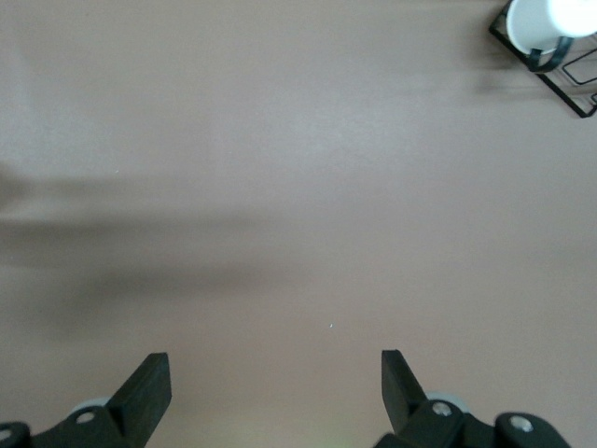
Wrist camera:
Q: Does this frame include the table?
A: Yep
